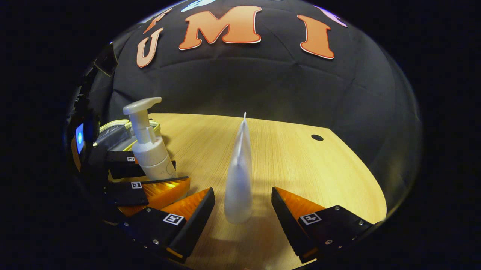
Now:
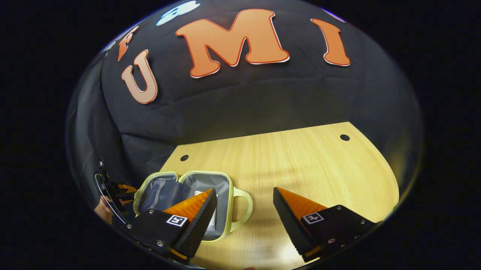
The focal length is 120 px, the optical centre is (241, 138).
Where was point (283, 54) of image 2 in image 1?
[255, 37]
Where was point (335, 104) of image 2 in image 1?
[310, 98]
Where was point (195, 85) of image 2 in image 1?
[179, 56]
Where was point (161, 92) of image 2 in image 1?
[155, 59]
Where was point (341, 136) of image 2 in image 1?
[313, 136]
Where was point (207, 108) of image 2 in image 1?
[180, 77]
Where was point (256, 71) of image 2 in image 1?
[227, 49]
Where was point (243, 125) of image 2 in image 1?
[205, 100]
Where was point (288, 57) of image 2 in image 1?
[258, 40]
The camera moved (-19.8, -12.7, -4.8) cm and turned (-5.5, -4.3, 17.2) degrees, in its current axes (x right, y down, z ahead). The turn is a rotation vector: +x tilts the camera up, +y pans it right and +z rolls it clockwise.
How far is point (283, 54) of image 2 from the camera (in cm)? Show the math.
Same point in image 1: (255, 37)
Lens distortion: too large to triangulate
Estimated depth ≈ 29.9 cm
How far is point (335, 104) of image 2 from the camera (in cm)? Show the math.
Same point in image 1: (310, 98)
Lens distortion: too large to triangulate
Estimated depth ≈ 42.0 cm
